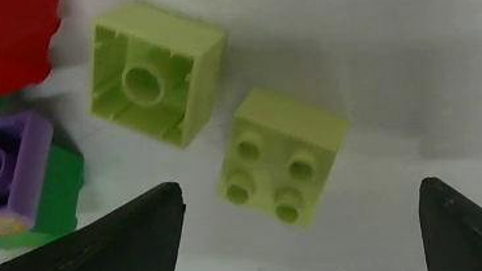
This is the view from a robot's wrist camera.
Approaching the purple lego at (11, 176) to sweep it over to the yellow-green brick at (156, 62): come at it from the right or left, in camera terms?
Answer:
left
Seen from in front of a backlit sign showing this photo, does the yellow-green brick at (156, 62) appear to the right or left of the purple lego at (11, 176)?
Answer:
right
